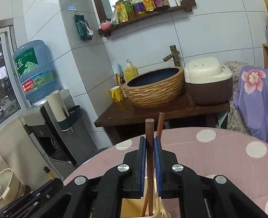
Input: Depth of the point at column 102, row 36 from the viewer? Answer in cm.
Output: Estimated at 107.2 cm.
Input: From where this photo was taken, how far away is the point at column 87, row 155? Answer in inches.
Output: About 39.4 in.
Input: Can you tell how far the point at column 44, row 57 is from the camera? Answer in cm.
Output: The point at column 44, row 57 sits about 75.9 cm away.
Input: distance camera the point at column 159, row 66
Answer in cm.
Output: 105.0 cm.
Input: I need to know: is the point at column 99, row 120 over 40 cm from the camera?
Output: Yes.
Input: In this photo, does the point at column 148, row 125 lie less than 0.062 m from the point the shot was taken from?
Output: No.
